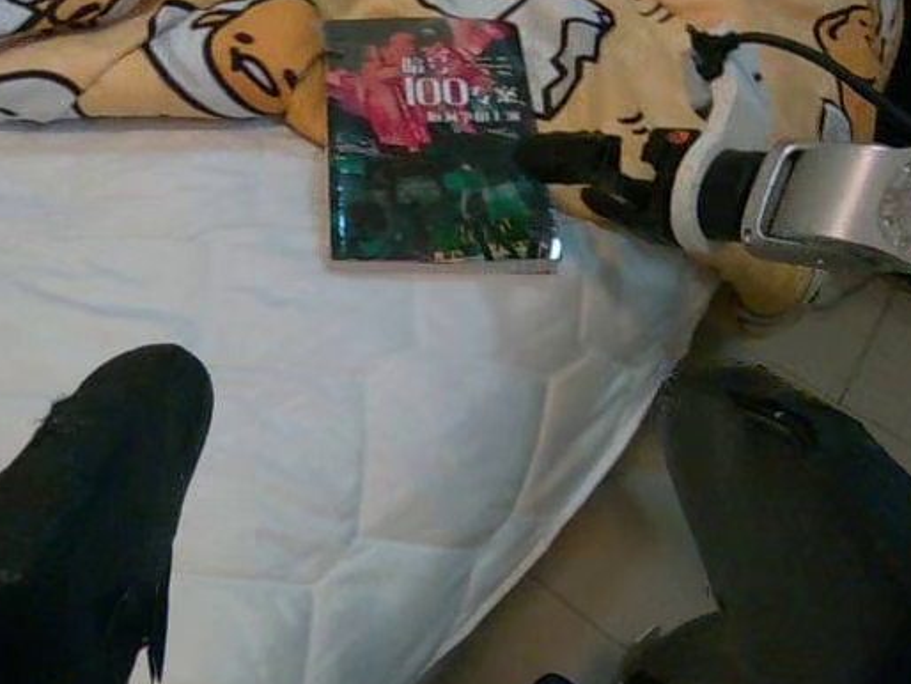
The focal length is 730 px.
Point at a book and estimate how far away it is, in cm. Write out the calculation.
Location: (429, 93)
Edge pixels: (328, 148), (515, 143)
Span in pixels = √((515 - 328)² + (148 - 143)²) = 187 px
True span ≈ 12.1 cm
Distance from the camera = focal length · true span / span in pixels = 730 · 12.1 / 187 = 47.2 cm
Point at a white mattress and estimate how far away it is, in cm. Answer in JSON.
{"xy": [413, 427], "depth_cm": 39.2}
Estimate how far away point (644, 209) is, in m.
0.39
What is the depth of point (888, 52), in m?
0.64
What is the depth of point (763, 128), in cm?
36.5
